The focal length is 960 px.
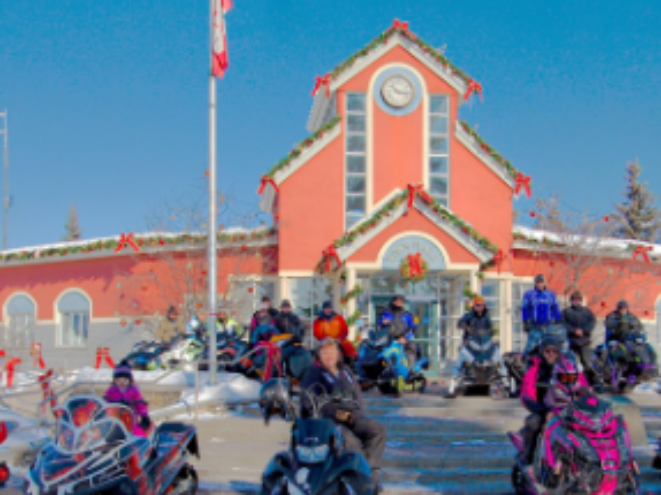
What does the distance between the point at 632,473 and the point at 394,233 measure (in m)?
15.5

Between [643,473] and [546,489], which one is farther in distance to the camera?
[643,473]

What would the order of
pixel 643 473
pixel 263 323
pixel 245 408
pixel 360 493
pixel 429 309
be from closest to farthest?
pixel 360 493
pixel 643 473
pixel 245 408
pixel 263 323
pixel 429 309

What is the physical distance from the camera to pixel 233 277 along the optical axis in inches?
1016

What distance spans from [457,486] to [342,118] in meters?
16.7

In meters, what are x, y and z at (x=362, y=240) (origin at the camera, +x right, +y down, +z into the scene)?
(0.83, -0.18, 24.19)

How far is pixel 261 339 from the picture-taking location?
19.4m

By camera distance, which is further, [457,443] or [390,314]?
[390,314]

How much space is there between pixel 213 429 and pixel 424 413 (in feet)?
11.2

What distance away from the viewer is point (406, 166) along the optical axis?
2637 centimetres

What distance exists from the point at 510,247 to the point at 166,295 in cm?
968

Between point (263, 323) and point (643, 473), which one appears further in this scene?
point (263, 323)

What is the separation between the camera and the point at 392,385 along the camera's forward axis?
1744 cm

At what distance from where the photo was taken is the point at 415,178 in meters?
26.4

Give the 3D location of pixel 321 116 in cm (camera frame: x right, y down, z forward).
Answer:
(-26, -399, 2918)

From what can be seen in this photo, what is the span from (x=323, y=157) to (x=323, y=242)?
7.72ft

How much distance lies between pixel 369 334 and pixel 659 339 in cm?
1404

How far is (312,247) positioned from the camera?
2597cm

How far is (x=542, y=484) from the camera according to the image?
8.95 m

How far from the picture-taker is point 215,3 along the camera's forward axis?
18.1 metres

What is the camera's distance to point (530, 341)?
54.3 ft

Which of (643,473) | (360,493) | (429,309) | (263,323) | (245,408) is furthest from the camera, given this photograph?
(429,309)

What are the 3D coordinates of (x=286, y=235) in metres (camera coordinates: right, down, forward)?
(-1.14, -0.32, 25.88)
